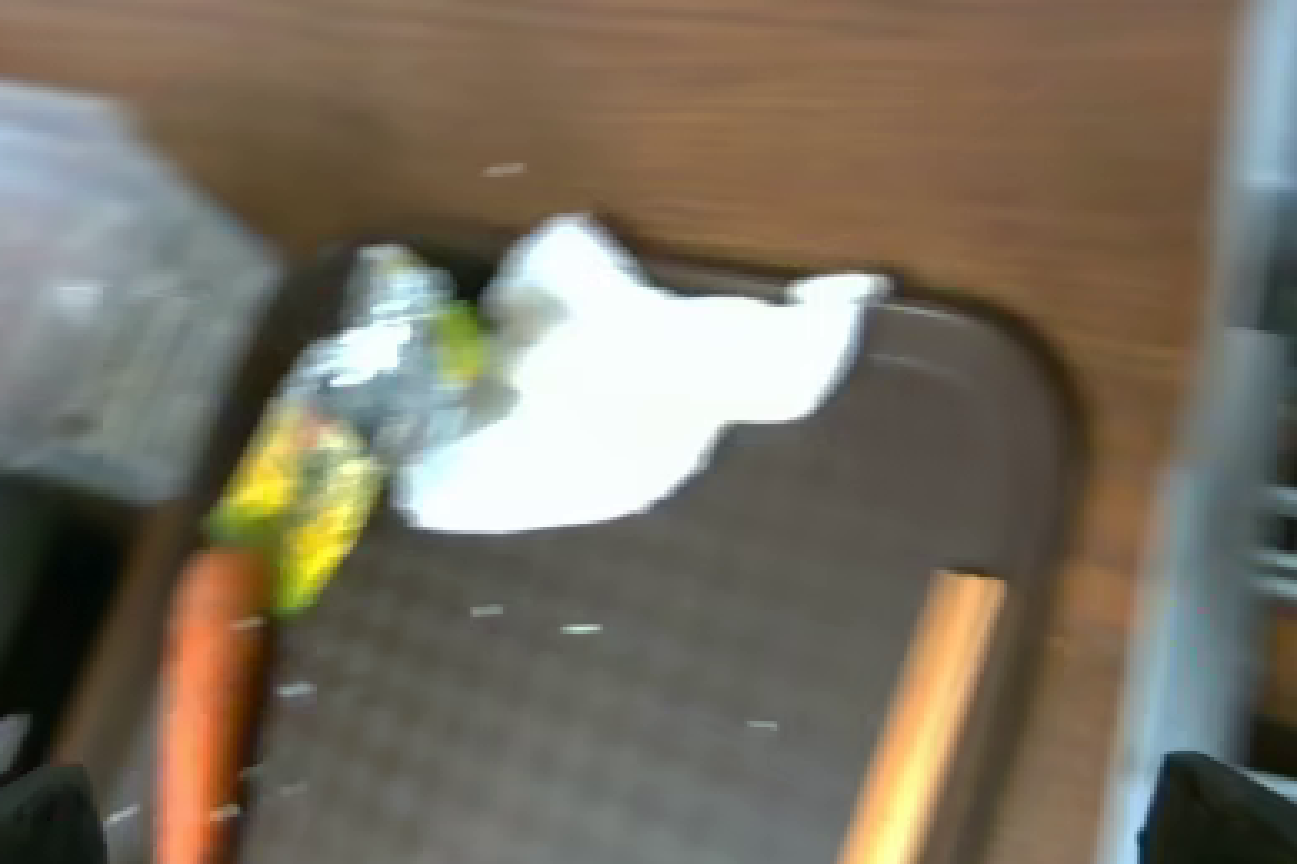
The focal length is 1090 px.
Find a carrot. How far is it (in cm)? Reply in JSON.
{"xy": [218, 612], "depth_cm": 36.7}
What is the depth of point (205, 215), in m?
0.398
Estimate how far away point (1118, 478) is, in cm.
28.6
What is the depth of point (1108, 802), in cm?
26.3
